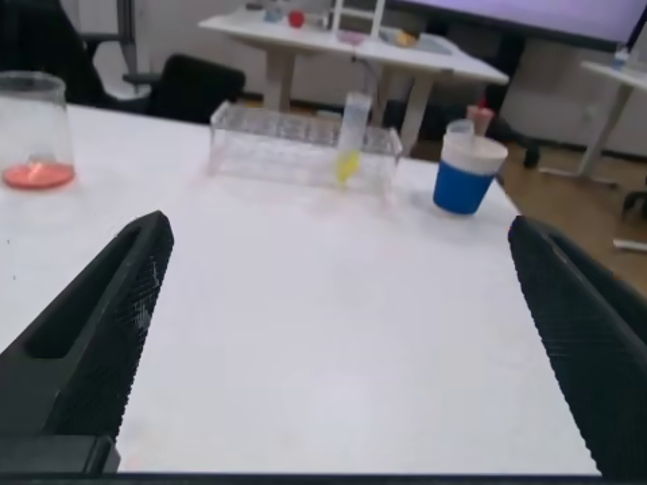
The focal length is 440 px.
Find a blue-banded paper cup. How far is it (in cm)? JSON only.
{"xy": [475, 154], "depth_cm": 51.0}
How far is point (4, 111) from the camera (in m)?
0.417
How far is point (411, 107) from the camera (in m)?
1.771
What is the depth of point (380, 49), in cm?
174.9
